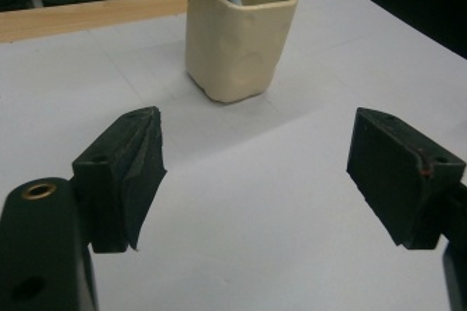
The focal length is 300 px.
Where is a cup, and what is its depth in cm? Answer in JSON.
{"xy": [239, 39], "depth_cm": 25.9}
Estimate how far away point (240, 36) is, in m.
0.26
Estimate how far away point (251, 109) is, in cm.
33.0
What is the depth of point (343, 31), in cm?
49.4
